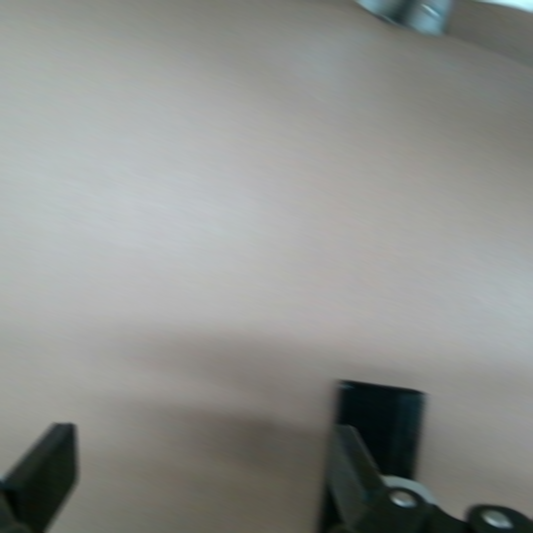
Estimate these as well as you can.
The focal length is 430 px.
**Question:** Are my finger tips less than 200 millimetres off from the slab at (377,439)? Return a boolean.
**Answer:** false

